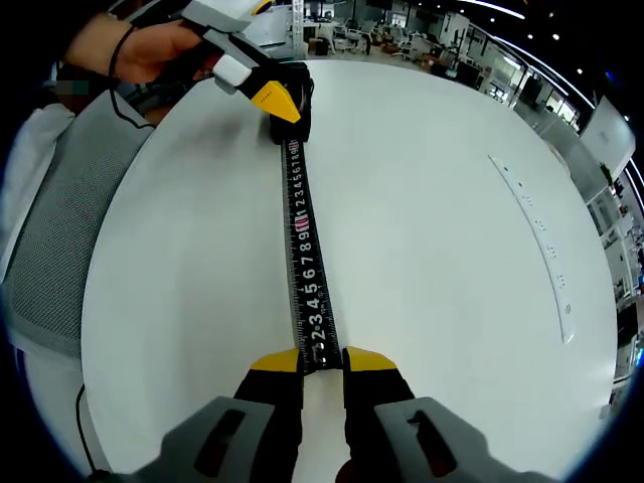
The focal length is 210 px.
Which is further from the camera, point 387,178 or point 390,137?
point 390,137

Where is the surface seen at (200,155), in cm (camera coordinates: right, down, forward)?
(-15.4, -11.4, 21.1)

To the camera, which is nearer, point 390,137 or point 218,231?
point 218,231

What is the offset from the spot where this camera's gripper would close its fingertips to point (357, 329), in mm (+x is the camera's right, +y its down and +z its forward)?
(17, -7, 9)

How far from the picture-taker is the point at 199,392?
106 mm

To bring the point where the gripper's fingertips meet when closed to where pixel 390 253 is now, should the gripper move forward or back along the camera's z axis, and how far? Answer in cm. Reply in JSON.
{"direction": "forward", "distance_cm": 3.5}

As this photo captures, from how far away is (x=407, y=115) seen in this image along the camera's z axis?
26.8 centimetres

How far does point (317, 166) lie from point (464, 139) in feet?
0.831

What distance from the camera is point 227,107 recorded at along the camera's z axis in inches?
10.71

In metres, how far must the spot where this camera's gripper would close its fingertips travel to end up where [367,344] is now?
0.024

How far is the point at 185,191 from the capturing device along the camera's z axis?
0.184 metres

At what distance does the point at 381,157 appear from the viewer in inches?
8.32

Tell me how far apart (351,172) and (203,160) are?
172mm

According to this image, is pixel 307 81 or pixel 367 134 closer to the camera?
pixel 307 81

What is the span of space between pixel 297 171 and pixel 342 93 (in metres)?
0.234

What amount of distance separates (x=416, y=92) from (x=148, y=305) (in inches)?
21.61

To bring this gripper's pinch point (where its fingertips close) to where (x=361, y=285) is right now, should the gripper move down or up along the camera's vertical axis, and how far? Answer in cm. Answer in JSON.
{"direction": "up", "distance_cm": 3.6}

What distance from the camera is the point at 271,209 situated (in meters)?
0.175

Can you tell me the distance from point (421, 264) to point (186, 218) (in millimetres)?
211

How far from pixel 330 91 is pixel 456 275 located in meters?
0.342

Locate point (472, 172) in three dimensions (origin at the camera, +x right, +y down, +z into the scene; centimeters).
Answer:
(18.9, -9.8, 21.6)

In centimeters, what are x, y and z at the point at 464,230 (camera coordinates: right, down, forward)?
(13.3, -1.7, 17.4)

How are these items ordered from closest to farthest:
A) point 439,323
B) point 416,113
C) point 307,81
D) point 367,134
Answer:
point 439,323, point 307,81, point 367,134, point 416,113

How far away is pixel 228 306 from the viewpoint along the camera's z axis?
0.138 meters

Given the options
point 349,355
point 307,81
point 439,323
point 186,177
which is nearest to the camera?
point 349,355

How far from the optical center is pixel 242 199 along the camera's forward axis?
0.588ft

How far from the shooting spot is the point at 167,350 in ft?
0.384
